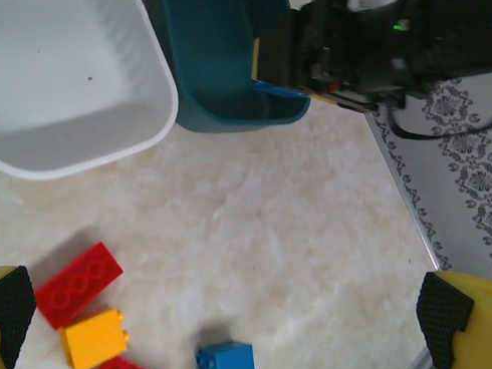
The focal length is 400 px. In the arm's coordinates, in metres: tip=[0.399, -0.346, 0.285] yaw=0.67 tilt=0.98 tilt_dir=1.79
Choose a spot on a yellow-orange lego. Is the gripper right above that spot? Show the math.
Yellow-orange lego: at (95, 339)
Spot straight below the gripper: (41, 297)
Gap right in the picture ≈ 0.040 m
Gap up in the picture ≈ -0.028 m
Picture right, in the arm's axes = (cos(yaw), sin(yaw)) = (cos(0.67), sin(0.67)) = (0.784, 0.621)
Picture up, in the arm's axes = (-sin(yaw), cos(yaw)) = (-0.621, 0.784)
Move = gap right × picture right + gap up × picture up = 0.040 × (0.784, 0.621) + (-0.028) × (-0.621, 0.784) = (0.049, 0.003) m
Target = tip + move = (0.399, -0.346) + (0.049, 0.003) = (0.448, -0.343) m
Length of the move = √(0.049² + 0.003²) = 0.049 m
Lined up (within 0.02 m)? 0.049 ≥ 0.02, so no
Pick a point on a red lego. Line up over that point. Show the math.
Red lego: at (78, 284)
Spot straight below the gripper: (41, 297)
Gap right in the picture ≈ 0.026 m
Gap up in the picture ≈ 0.010 m
Picture right, in the arm's axes = (cos(yaw), sin(yaw)) = (cos(0.67), sin(0.67)) = (0.784, 0.621)
Picture up, in the arm's axes = (-sin(yaw), cos(yaw)) = (-0.621, 0.784)
Move = gap right × picture right + gap up × picture up = 0.026 × (0.784, 0.621) + 0.010 × (-0.621, 0.784) = (0.014, 0.024) m
Target = tip + move = (0.399, -0.346) + (0.014, 0.024) = (0.413, -0.322) m
Length of the move = √(0.014² + 0.024²) = 0.028 m
Lined up already (within 0.02 m)? 0.028 ≥ 0.02, so no
